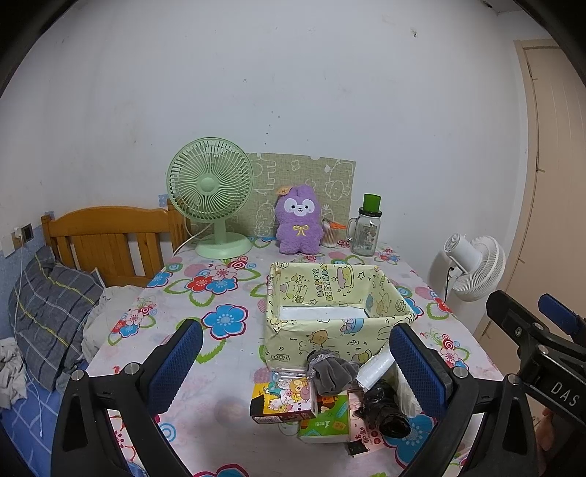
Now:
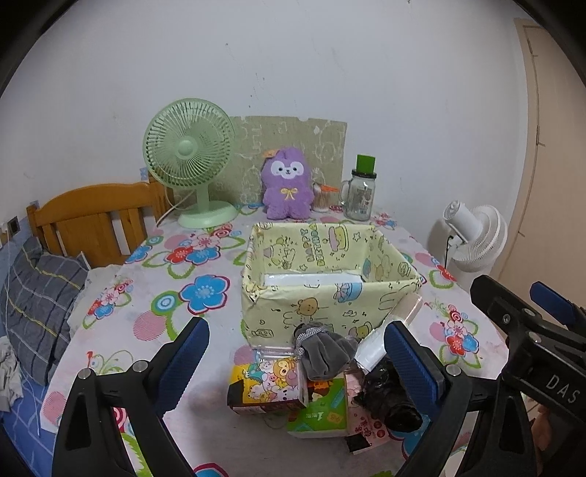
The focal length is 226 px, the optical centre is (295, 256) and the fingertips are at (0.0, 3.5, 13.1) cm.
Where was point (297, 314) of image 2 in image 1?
[310, 342]
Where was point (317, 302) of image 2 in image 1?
[327, 333]
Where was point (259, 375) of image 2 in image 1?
[278, 391]
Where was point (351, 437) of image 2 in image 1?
[352, 443]
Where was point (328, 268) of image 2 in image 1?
[335, 303]
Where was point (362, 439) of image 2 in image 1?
[361, 445]
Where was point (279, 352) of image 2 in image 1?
[293, 373]
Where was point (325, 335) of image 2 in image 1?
[333, 359]
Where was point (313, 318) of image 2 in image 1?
[323, 346]
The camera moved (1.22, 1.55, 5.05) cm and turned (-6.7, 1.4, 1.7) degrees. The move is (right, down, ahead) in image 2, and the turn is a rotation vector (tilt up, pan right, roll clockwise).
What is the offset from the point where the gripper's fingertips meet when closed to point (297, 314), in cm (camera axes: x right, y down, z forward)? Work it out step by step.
Match in image 1: (310, 342)
Lens distortion: small
With the camera's turn undone = (310, 342) rotated by (6.7, -1.4, -1.7) degrees = (306, 312)
Disparity in x = 306 - 297 = 9 px, too small to triangulate
Estimated depth ≈ 21.5 cm
Right of the camera = (x - centre x) · depth / focal length = (297 - 295) · 21.5 / 226 = 0.2 cm
Down from the camera = (y - centre y) · depth / focal length = (314 - 256) · 21.5 / 226 = 5.5 cm
From the fingertips = (right, down, depth) - fingertips = (0.2, 5.5, 21.5) - (0.0, 3.5, 13.1) = (0.2, 2.0, 8.4) cm
Between the fingers? no
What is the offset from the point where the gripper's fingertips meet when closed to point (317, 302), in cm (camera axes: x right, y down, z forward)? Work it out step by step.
Match in image 1: (327, 333)
Lens distortion: small
With the camera's turn undone = (327, 333) rotated by (6.7, -1.4, -1.7) degrees = (322, 303)
Disparity in x = 322 - 317 = 5 px, too small to triangulate
Estimated depth ≈ 20.9 cm
Right of the camera = (x - centre x) · depth / focal length = (317 - 295) · 20.9 / 226 = 2.0 cm
Down from the camera = (y - centre y) · depth / focal length = (302 - 256) · 20.9 / 226 = 4.3 cm
From the fingertips = (right, down, depth) - fingertips = (2.0, 4.3, 20.9) - (0.0, 3.5, 13.1) = (2.0, 0.8, 7.8) cm
Between the fingers? no
